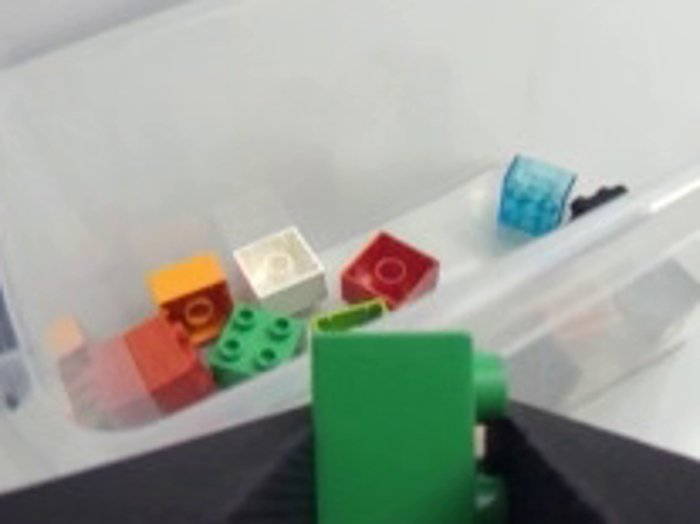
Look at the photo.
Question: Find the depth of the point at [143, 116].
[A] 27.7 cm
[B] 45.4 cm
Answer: A

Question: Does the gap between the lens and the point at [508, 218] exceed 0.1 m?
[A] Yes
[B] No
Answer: A

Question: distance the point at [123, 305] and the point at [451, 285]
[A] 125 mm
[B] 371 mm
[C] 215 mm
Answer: C

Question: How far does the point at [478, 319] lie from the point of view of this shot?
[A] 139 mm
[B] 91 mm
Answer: A

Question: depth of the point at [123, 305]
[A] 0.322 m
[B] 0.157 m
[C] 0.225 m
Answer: A

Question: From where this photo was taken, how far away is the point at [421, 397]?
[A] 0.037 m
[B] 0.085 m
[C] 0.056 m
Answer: B

